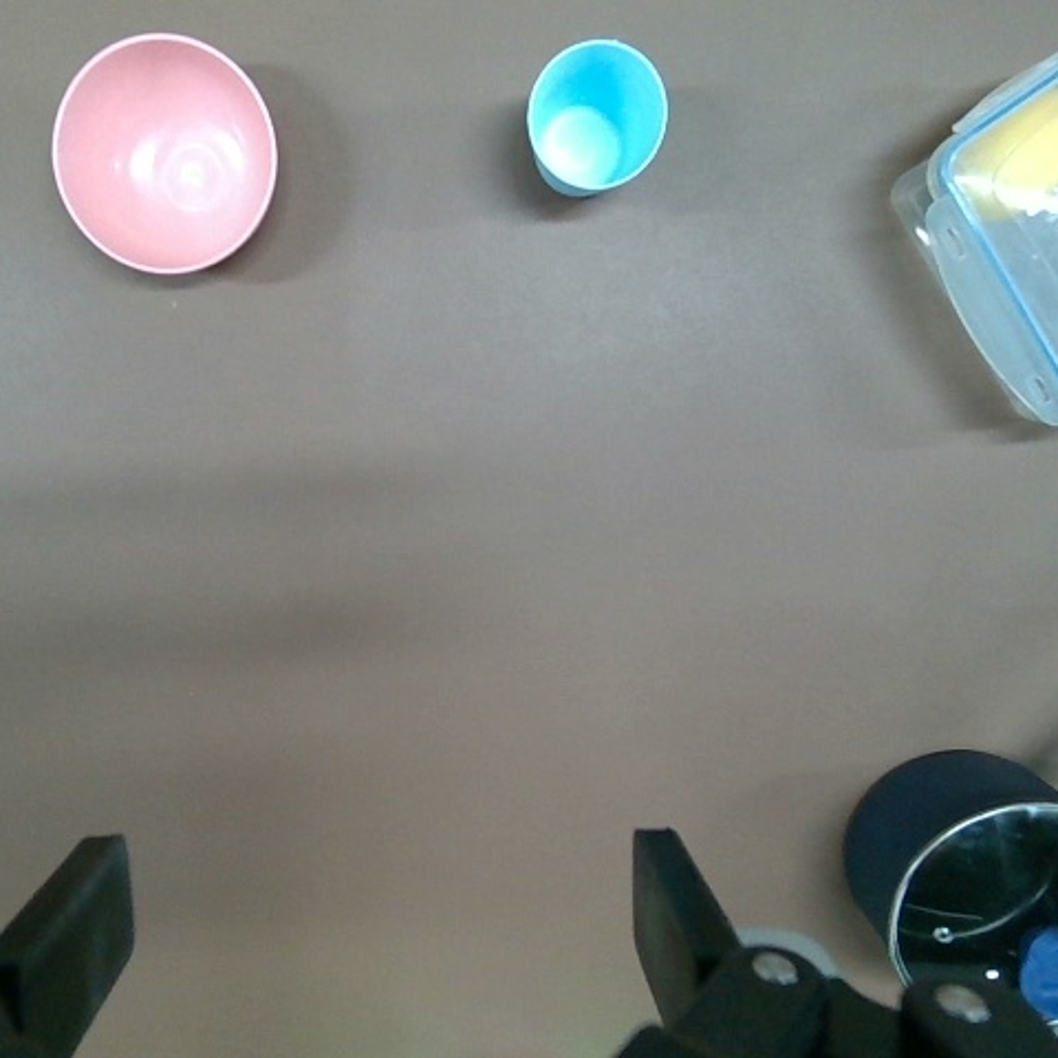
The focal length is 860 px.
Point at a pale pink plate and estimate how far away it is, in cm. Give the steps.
Pixel: (164, 133)
Edges: (54, 153), (276, 153)
Size in pixels = 276 - 54 = 222 px
Actual size: about 13.3 cm
Distance = focal length * actual size / size in pixels = 860 * 13.3 / 222 = 51.5 cm
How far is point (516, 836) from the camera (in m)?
0.64
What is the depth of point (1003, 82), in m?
0.53
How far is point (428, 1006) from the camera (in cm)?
67.6
